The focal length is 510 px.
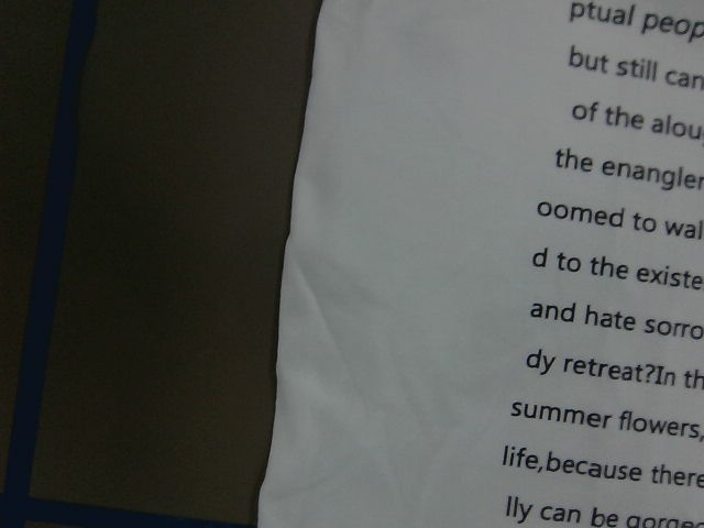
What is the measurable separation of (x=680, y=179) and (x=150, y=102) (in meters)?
0.223

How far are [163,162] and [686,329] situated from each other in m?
0.229

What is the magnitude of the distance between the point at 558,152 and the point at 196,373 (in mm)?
177

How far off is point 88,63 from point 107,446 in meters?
0.154

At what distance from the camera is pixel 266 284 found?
0.694 ft

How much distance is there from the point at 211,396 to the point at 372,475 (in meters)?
0.073

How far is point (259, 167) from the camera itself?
20.9 centimetres

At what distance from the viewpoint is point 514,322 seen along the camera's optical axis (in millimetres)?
213

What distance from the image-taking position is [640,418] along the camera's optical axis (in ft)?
0.706

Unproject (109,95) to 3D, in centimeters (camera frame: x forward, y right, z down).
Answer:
(20.4, -9.7, -6.9)

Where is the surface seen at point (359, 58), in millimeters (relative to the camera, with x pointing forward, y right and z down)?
(207, 3, -84)

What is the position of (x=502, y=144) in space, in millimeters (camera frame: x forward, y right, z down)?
(215, 63, -51)

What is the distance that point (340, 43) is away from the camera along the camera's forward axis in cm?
20.7

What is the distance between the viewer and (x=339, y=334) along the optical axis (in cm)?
20.9

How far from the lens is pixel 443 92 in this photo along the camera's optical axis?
21.1cm

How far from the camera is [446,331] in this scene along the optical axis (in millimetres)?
211

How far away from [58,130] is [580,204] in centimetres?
21.3

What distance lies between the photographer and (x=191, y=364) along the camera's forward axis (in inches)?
8.28
